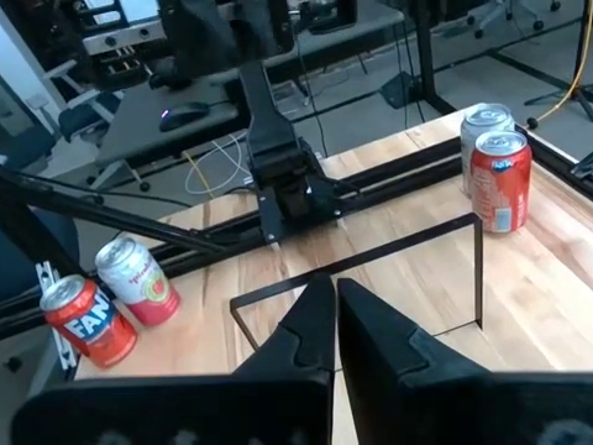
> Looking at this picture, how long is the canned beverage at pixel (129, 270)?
0.128m
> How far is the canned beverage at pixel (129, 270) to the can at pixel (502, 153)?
0.467m
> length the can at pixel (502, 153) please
0.124m
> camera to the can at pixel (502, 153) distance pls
0.450m
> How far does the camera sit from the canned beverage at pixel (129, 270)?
0.500m
